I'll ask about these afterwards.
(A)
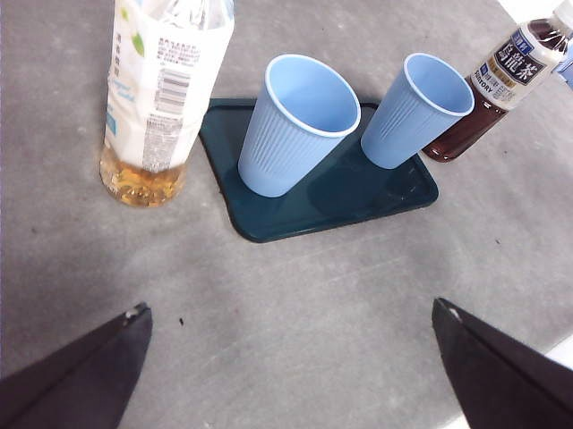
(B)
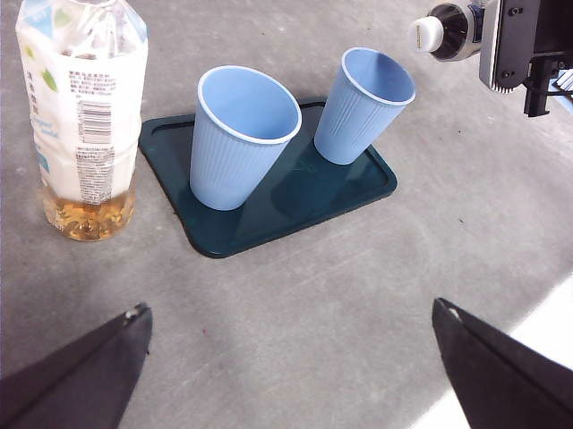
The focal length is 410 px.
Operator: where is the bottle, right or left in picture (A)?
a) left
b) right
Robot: b
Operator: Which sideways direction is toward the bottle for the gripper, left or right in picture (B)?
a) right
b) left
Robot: b
